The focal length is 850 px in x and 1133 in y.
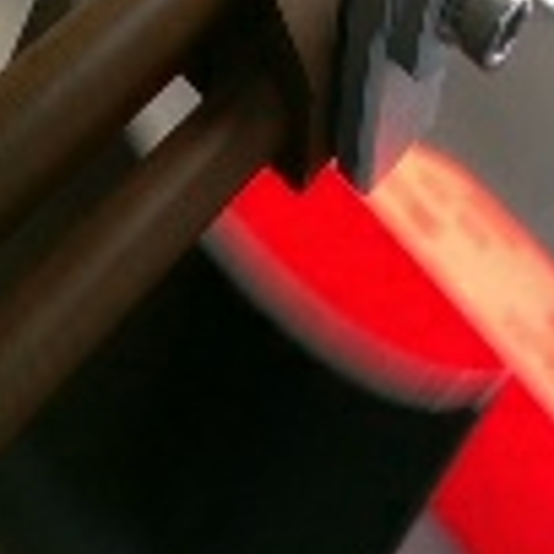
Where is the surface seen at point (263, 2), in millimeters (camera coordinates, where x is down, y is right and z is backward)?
(-29, -2, -119)

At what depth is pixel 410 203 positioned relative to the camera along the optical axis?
0.354m

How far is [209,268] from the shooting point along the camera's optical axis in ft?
0.558

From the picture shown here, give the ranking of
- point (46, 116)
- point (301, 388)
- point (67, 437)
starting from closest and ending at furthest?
point (46, 116)
point (301, 388)
point (67, 437)

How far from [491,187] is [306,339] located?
1.427 ft

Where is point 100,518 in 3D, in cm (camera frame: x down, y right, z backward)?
(3.7, -3.6, -17.6)

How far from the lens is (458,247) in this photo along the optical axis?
0.358 metres

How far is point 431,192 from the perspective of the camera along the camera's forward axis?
0.408m

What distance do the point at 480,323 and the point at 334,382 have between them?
0.492ft

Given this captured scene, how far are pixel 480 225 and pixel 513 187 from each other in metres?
0.138

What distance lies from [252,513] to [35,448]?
1.86 inches

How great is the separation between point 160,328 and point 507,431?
15.6 cm

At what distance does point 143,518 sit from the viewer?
0.178 metres

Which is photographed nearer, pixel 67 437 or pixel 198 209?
pixel 198 209

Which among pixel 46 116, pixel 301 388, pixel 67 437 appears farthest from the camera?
pixel 67 437

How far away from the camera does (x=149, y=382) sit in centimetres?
17.7

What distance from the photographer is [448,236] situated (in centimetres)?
35.8

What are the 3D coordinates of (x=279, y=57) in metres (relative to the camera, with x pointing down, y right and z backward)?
(-0.024, 0.000, -0.124)

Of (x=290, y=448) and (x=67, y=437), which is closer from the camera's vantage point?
(x=290, y=448)

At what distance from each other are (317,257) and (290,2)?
0.211 m

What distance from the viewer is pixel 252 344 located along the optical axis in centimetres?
16.6

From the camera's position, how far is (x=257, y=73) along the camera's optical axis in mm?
128

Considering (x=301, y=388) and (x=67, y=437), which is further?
(x=67, y=437)
